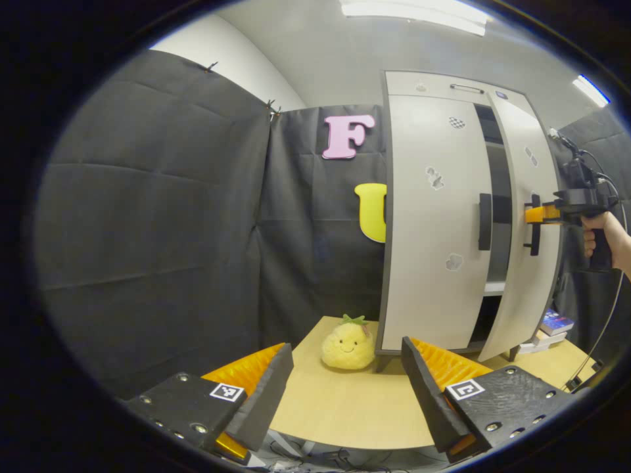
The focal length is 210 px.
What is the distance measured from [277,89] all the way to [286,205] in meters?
1.64

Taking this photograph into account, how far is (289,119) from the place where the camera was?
43.22 inches

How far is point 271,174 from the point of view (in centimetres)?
108.6

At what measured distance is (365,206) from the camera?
0.96 meters

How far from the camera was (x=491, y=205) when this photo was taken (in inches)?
13.61

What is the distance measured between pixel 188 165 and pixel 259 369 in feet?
2.74

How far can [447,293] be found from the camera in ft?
1.38

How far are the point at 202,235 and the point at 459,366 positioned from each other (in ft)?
2.82

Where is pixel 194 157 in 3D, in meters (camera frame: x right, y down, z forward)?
(-0.497, -0.354, 0.691)

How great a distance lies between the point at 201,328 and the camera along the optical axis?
26.70 inches

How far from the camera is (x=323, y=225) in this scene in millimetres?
1046

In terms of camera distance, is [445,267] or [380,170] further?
[380,170]

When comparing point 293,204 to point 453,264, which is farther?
point 293,204

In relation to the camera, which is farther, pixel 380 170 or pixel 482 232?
pixel 380 170

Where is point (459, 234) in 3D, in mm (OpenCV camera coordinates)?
(332, -8, 406)

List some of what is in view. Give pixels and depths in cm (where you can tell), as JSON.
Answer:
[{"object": "cable", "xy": [610, 316]}, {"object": "yellow plush toy", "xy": [348, 345], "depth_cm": 56.8}, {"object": "pale grey shoe cabinet", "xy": [424, 85]}, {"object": "wooden table", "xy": [346, 414]}]

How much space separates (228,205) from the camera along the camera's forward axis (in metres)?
0.88

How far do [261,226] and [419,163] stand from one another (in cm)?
86.7
